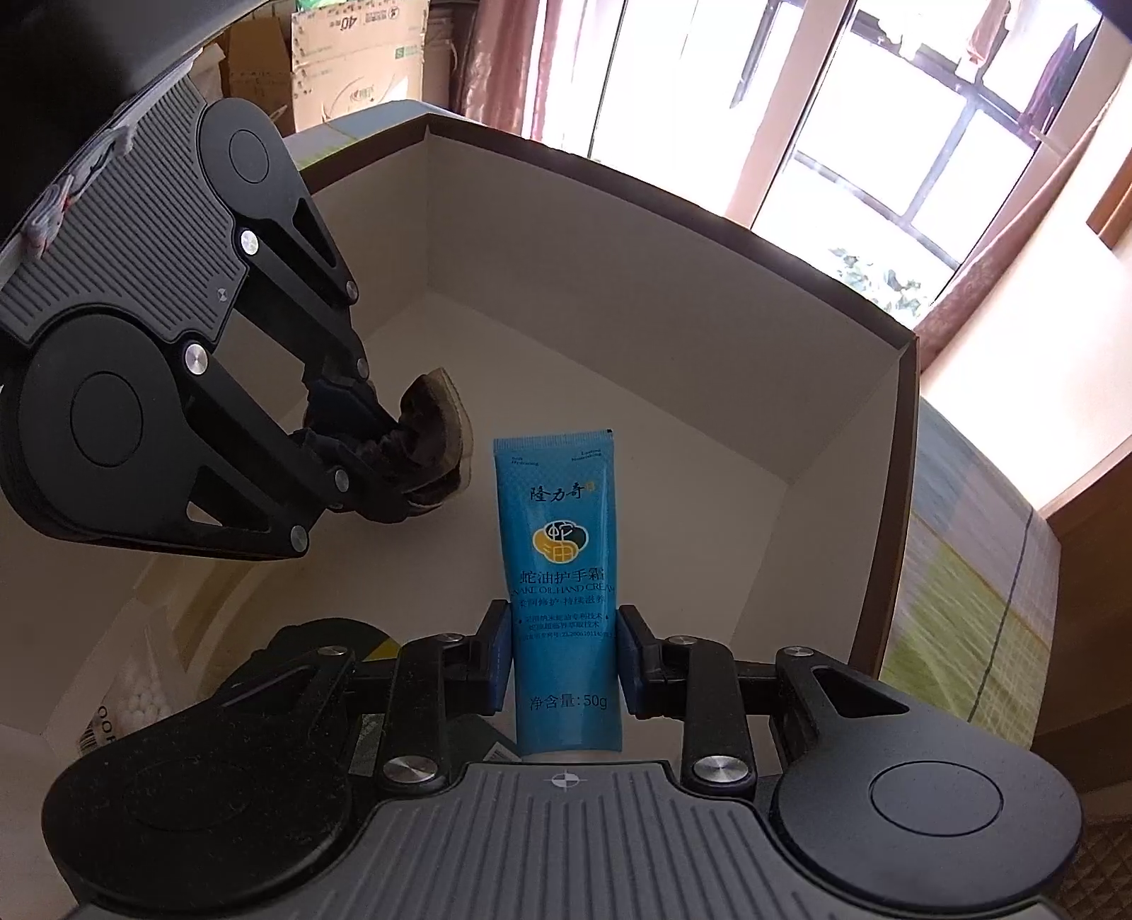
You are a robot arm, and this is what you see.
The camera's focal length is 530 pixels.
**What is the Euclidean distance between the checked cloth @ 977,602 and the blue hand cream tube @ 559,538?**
28.4cm

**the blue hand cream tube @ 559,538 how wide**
2.8cm

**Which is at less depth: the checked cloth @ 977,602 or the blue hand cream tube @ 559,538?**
The blue hand cream tube

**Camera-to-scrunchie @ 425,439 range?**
18.1cm

